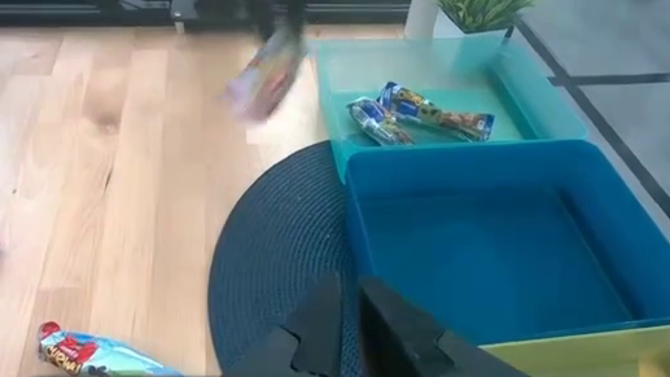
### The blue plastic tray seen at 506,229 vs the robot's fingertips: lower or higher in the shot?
higher

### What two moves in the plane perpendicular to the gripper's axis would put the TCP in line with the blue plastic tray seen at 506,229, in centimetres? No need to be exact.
20 centimetres right, 10 centimetres down

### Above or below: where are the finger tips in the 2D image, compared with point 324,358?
above

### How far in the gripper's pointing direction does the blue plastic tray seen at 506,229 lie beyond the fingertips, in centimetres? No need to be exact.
31 centimetres

